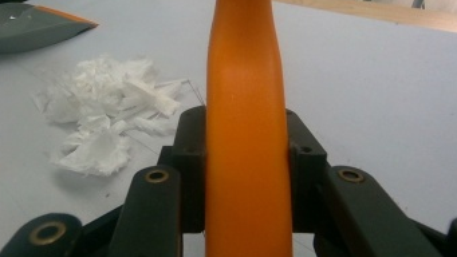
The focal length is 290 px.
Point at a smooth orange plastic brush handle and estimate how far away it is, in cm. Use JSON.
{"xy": [248, 197], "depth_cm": 7.5}
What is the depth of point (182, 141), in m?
0.084
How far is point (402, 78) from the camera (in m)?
0.264
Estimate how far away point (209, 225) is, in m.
0.076
